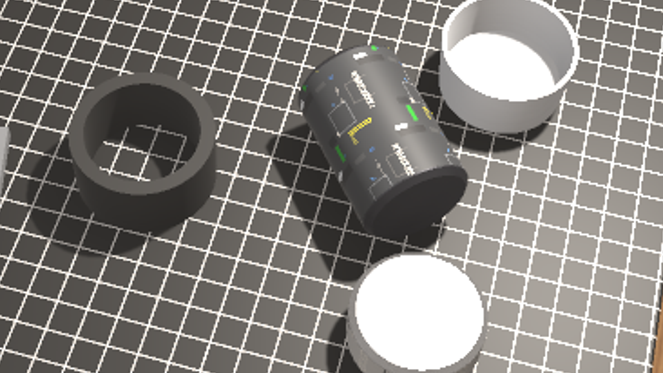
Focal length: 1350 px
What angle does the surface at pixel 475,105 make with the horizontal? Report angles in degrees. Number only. 86
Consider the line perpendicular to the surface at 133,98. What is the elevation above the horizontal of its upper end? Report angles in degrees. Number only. 0
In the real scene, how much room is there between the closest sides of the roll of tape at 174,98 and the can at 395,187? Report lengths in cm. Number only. 6
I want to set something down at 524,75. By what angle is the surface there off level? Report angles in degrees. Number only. 0
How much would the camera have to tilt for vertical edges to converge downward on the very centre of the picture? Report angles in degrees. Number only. 31
